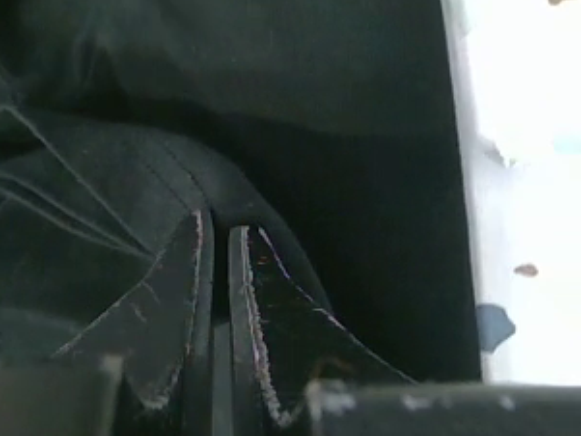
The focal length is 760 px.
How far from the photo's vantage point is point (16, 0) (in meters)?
0.224

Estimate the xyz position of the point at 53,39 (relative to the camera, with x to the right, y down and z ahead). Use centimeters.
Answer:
(-7.2, -5.4, 22.2)

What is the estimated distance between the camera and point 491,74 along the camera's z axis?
0.166 meters

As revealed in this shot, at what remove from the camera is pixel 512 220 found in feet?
0.585

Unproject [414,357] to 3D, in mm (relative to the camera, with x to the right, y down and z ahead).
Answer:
(31, 35, 201)

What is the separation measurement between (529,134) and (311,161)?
0.169 ft

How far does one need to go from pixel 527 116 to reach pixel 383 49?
0.034 meters

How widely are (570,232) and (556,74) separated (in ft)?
0.117

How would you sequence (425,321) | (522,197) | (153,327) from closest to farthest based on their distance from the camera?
(153,327) → (522,197) → (425,321)

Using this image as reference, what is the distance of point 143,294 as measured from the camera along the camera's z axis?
0.324ft

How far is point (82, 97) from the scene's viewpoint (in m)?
0.218

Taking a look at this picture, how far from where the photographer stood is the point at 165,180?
18.6 cm

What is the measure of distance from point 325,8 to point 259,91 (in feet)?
0.092

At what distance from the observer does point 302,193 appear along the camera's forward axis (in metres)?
0.194

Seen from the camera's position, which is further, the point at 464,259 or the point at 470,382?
the point at 464,259

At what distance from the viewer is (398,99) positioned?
0.174 meters

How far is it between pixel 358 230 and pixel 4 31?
0.128 metres

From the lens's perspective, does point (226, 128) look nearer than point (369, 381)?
No

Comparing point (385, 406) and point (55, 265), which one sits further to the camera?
point (55, 265)

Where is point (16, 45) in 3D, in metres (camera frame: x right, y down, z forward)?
(-0.086, -0.054, 0.228)

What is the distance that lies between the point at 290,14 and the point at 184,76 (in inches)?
1.45

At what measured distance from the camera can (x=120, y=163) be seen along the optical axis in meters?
0.193

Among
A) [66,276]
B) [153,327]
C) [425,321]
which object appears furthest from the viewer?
[66,276]
